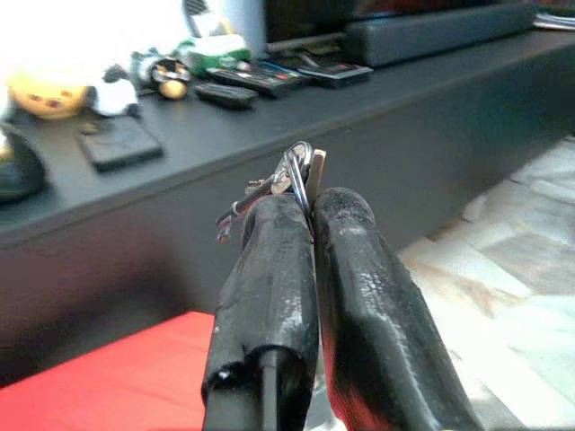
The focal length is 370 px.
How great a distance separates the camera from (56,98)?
538 mm

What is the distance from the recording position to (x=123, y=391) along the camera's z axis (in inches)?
11.31

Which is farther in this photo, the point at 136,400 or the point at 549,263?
the point at 549,263

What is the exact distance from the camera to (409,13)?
0.817 metres

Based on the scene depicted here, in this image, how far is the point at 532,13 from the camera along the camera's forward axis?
1.047m

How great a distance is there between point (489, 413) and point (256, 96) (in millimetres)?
712

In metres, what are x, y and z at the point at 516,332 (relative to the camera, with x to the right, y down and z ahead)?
(0.516, 0.276, 0.816)

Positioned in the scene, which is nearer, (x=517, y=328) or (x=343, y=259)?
(x=343, y=259)

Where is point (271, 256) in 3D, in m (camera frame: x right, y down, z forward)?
(-0.003, 0.008, 0.063)

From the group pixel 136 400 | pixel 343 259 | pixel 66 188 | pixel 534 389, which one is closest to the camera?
pixel 343 259

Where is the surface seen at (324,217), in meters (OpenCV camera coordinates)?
(0.008, 0.001, 0.079)

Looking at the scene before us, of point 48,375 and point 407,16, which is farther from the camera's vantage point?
point 407,16

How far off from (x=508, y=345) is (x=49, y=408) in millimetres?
856

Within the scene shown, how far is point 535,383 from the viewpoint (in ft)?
2.368

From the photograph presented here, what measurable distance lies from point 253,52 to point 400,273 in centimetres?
86.9

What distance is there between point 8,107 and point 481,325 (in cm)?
100.3

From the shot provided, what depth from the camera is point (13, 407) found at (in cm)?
28.1

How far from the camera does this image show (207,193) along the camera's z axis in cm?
40.2

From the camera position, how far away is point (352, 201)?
82mm

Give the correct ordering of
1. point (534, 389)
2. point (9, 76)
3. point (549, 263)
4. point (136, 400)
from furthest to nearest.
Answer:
point (549, 263)
point (534, 389)
point (9, 76)
point (136, 400)

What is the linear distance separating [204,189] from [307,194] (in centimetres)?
31.7

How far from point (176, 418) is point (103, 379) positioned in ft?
0.254

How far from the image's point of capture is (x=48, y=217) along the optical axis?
31.2 centimetres
